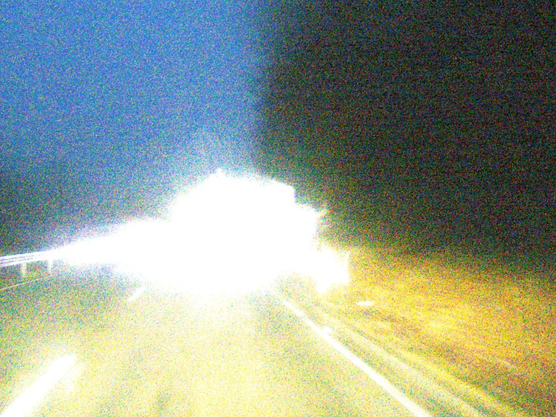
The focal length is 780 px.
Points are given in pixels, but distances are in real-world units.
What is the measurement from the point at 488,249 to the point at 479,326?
11.4 feet

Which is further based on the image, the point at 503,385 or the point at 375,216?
the point at 375,216

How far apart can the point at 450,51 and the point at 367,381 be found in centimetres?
1209

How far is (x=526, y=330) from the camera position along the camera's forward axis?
9.23 m

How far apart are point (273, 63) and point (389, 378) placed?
2273cm

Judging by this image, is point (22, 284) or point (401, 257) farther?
point (22, 284)

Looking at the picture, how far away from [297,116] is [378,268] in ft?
56.1

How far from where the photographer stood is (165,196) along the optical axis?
6205cm

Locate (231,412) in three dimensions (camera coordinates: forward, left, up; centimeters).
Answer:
(652, 39, -164)

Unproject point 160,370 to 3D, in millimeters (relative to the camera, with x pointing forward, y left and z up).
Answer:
(8286, 1262, -1655)

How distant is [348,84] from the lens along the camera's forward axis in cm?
2248

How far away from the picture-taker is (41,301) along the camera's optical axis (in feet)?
52.4

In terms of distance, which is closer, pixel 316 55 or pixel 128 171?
pixel 316 55

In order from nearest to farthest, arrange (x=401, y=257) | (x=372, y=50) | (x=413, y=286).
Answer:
1. (x=413, y=286)
2. (x=401, y=257)
3. (x=372, y=50)

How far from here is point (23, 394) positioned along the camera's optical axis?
6708 mm

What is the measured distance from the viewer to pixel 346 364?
8891 millimetres

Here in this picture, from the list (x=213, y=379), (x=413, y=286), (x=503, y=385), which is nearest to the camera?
(x=503, y=385)

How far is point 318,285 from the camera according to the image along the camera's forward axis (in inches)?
735

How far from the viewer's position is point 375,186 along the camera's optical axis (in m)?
22.4

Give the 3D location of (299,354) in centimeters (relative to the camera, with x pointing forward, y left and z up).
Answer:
(953, -26, -170)

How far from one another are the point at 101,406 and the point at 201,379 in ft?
4.62

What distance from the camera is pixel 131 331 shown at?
37.6 ft

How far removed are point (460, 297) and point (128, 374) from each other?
5.89 meters
